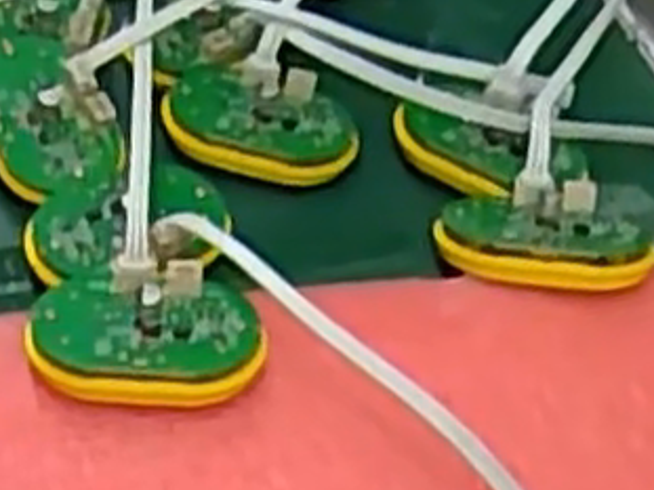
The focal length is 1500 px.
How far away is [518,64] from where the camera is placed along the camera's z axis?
1.410 ft

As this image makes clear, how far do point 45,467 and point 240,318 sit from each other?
56 mm

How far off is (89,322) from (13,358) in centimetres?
2.0

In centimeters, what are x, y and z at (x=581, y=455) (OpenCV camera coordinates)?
(5.8, 4.8, 35.5)

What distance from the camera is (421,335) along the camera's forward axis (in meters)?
0.372

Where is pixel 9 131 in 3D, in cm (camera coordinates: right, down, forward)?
(-8.6, -3.1, 40.1)

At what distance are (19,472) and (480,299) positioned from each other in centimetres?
12.2

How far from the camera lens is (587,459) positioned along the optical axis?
35.5 centimetres

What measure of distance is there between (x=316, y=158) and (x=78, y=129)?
66mm

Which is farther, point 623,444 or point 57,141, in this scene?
point 57,141

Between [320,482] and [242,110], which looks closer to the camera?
[320,482]

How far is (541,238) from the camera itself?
1.283ft

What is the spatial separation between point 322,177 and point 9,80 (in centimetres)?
9.1

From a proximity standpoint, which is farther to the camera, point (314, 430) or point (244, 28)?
point (244, 28)

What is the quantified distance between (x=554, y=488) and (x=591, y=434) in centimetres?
1.8

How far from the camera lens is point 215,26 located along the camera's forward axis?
17.08 inches

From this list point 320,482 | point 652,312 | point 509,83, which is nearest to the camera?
point 320,482

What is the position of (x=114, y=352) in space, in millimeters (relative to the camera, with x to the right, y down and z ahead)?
(-48, 24, 339)

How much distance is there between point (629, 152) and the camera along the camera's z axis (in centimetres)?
43.8

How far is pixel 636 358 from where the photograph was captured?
1.226ft

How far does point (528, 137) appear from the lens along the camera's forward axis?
41.8 centimetres

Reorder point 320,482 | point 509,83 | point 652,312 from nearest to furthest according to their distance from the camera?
1. point 320,482
2. point 652,312
3. point 509,83

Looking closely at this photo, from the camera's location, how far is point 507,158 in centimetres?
41.7
